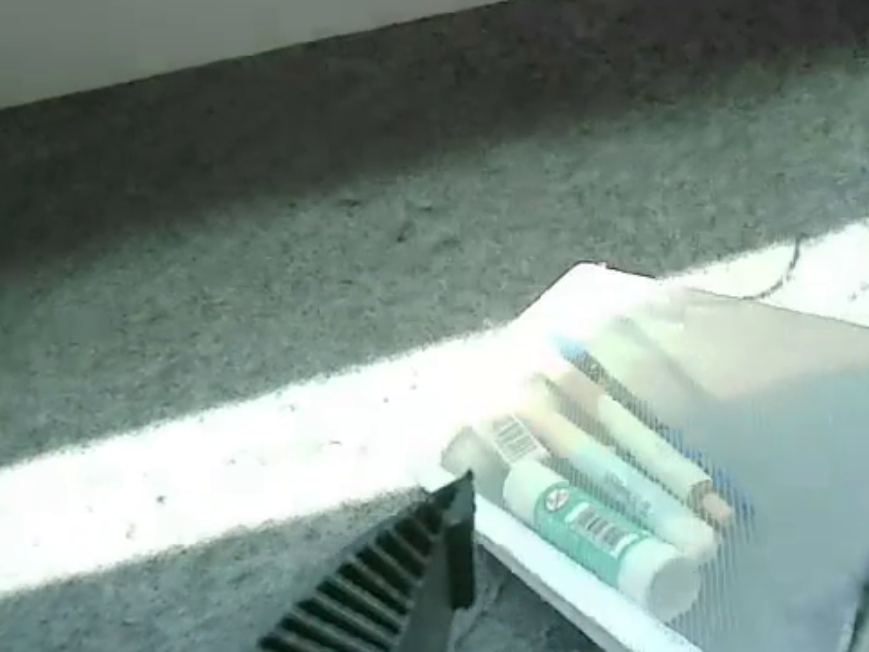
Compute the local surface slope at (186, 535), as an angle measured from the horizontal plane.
0 degrees
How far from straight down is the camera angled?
30 degrees
